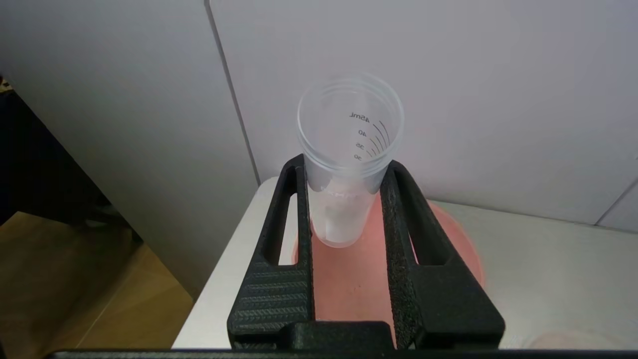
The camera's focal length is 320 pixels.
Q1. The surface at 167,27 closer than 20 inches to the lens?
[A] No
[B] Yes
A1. [B]

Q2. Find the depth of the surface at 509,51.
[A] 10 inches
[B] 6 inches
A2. [A]

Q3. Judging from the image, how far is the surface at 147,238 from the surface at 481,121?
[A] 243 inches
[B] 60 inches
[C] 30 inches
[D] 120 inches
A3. [C]

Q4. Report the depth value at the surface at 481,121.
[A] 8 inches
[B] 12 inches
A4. [B]

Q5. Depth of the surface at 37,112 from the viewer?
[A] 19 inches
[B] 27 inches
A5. [A]

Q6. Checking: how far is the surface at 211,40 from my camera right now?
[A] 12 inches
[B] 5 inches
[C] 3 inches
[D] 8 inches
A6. [A]

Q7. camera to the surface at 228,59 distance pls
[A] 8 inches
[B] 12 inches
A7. [B]

